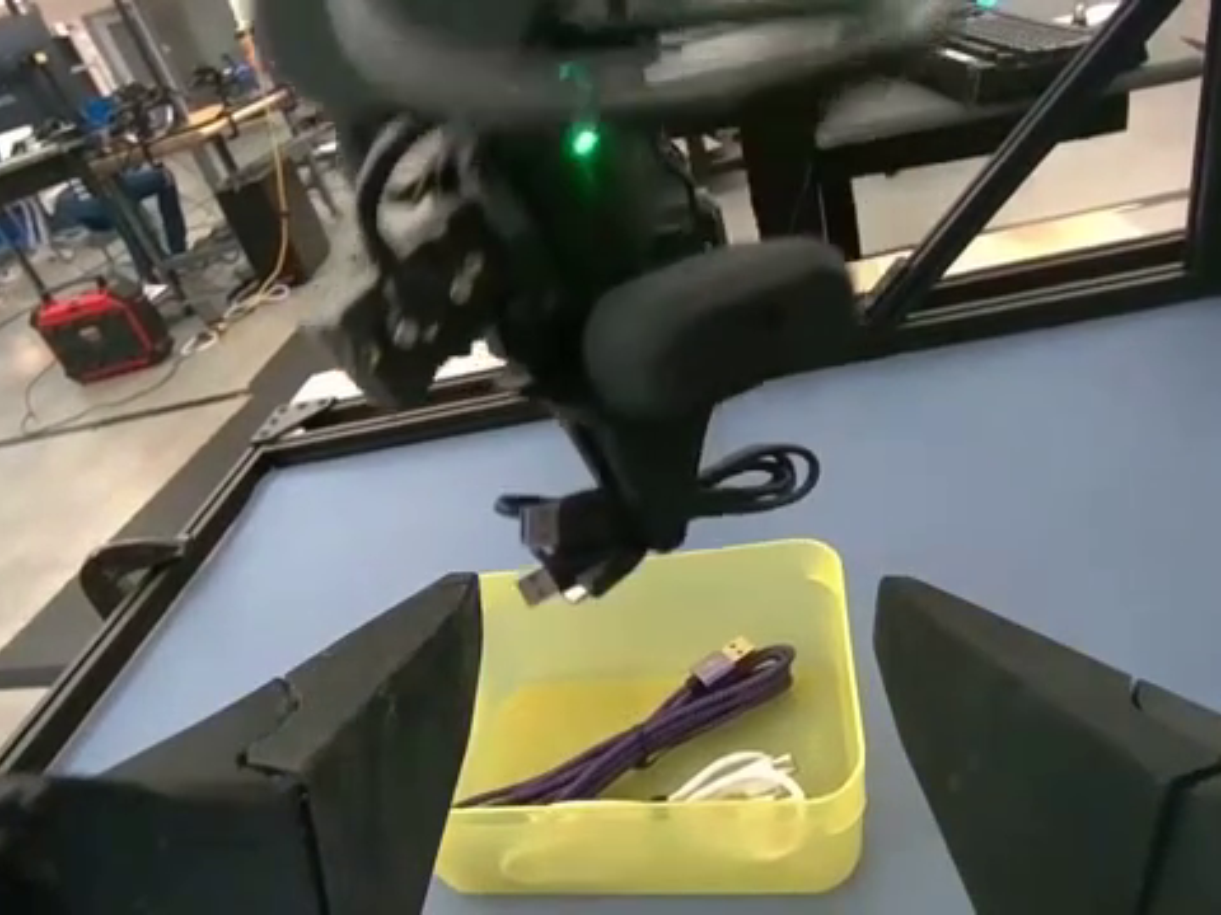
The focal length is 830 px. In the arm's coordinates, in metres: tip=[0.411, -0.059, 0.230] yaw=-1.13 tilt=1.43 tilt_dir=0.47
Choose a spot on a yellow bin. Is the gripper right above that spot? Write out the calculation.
Yellow bin: at (586, 662)
Spot straight below the gripper: below the picture
Error right in the picture ≈ -0.069 m
Error up in the picture ≈ 0.228 m
Picture right, in the arm's axes = (cos(yaw), sin(yaw)) = (cos(-1.13), sin(-1.13)) = (0.427, -0.904)
Picture up, in the arm's axes = (-sin(yaw), cos(yaw)) = (0.904, 0.427)
Move = error right · picture right + error up · picture up = -0.069 · (0.427, -0.904) + 0.228 · (0.904, 0.427) = (0.177, 0.160) m
New position = tip + move = (0.411, -0.059) + (0.177, 0.160) = (0.588, 0.101) m
Distance to move = √(0.177² + 0.160²) = 0.239 m
Lined up (within 0.02 m)? 0.239 ≥ 0.02, so no
